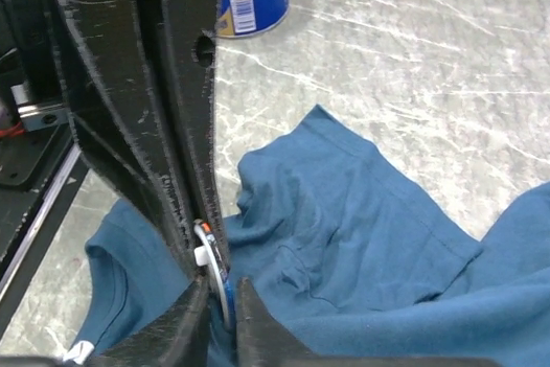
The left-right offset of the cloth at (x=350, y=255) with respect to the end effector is 84mm right.
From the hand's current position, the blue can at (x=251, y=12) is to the right.
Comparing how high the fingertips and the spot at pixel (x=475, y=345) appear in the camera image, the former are higher.
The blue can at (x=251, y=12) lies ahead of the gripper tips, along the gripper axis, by 365mm.
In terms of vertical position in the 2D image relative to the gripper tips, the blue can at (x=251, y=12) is further up.
